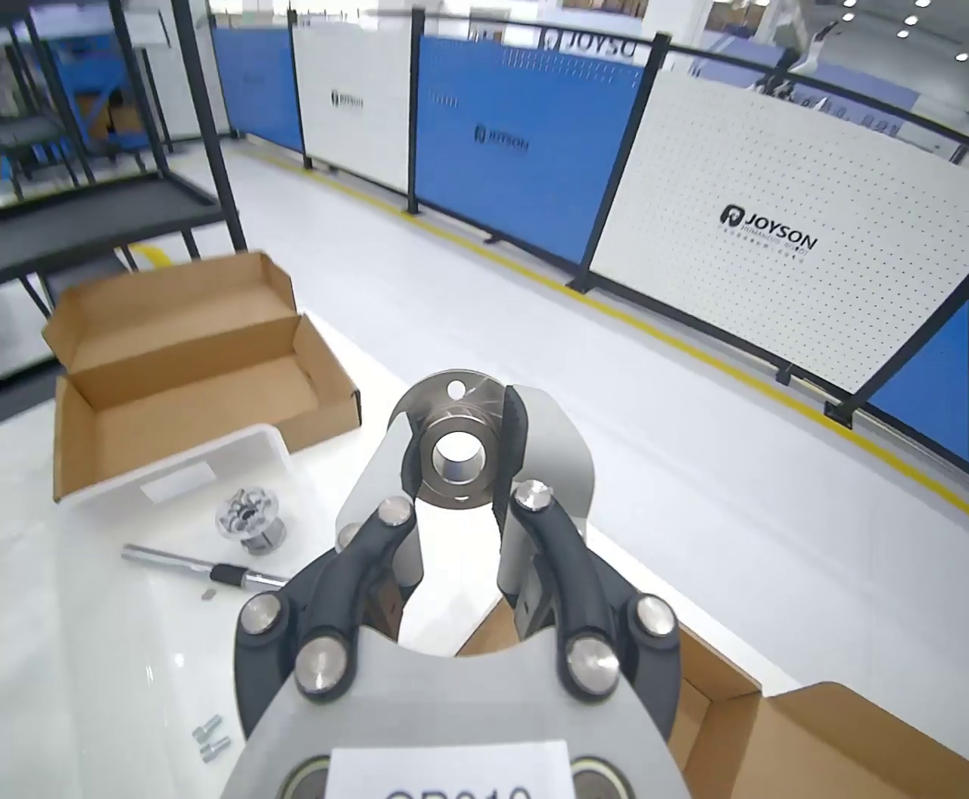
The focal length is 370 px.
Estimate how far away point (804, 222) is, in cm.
119.7
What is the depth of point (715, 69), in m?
1.181
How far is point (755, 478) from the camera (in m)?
1.140
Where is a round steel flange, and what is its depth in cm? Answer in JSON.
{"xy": [456, 400], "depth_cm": 12.8}
